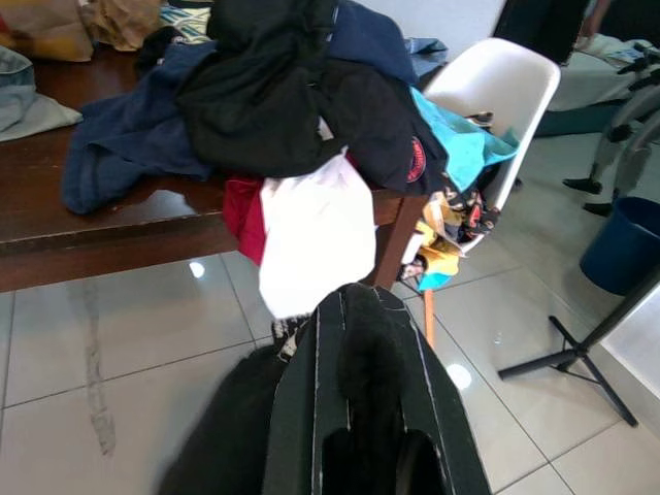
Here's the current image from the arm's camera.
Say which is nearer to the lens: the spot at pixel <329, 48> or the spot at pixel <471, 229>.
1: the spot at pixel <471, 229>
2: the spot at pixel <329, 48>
2
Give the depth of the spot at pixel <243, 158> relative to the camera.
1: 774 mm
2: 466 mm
2
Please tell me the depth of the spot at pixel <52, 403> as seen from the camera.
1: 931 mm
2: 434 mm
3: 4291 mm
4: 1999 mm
1
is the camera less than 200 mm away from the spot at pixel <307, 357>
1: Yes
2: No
1
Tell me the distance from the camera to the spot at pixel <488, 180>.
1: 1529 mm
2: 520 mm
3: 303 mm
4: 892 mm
4
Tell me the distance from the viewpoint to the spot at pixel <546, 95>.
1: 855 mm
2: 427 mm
1
